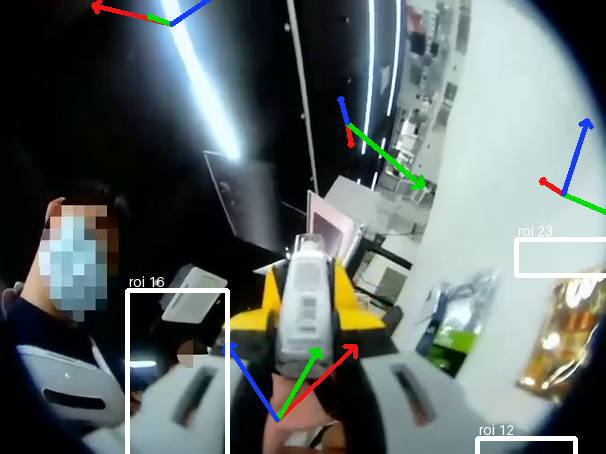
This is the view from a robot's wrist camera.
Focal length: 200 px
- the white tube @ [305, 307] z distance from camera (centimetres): 9.7
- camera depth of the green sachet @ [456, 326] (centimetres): 12.9
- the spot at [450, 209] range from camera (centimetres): 33.2
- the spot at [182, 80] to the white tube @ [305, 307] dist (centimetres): 213.1
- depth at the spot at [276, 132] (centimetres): 273.6
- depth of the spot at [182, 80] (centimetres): 124.5
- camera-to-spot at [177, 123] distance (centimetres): 149.3
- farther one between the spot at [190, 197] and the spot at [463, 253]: spot at [190, 197]
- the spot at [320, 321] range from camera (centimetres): 9.1
